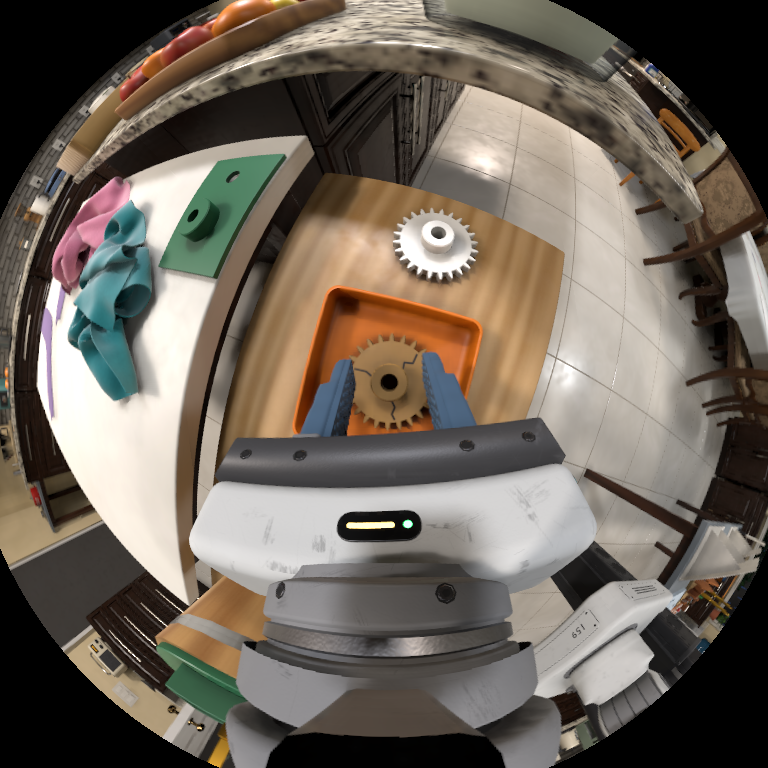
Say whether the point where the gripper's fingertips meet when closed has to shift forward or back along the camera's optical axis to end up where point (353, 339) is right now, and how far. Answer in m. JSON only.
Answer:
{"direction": "forward", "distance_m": 0.044}

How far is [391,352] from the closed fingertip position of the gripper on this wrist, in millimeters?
36

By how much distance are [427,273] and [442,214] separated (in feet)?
0.22

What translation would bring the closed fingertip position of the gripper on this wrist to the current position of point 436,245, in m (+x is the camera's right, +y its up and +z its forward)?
(0.040, 0.103, 0.018)

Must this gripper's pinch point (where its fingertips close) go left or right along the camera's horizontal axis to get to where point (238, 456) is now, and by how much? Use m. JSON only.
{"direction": "left", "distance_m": 0.052}

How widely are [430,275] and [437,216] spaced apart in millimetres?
64

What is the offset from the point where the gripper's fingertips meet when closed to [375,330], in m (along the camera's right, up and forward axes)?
(-0.010, 0.035, 0.043)

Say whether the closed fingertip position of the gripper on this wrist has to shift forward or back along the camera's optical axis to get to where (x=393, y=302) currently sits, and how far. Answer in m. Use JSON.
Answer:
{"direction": "forward", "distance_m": 0.023}

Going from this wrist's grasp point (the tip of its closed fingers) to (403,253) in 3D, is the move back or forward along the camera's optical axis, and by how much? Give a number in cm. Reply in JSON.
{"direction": "forward", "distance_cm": 3.5}

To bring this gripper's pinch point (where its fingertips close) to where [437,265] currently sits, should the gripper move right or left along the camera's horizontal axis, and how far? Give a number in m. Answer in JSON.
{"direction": "right", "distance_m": 0.043}

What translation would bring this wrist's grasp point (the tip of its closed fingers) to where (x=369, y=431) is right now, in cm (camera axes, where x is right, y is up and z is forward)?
(-1.5, -5.0, 4.6)

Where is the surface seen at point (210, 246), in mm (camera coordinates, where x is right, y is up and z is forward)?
(-142, 113, 150)

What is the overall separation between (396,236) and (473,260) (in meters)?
0.07

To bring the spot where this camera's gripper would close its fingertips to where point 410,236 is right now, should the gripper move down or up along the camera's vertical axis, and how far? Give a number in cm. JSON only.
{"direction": "up", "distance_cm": 12.1}

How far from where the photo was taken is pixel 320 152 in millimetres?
266

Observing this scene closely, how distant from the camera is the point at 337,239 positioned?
210 millimetres

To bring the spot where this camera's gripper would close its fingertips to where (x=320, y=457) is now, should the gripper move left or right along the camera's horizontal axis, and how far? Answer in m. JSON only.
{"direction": "left", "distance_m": 0.022}

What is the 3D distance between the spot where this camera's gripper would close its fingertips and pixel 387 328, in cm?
5.6

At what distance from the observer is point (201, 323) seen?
0.16 meters

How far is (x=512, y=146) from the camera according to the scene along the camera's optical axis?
879mm
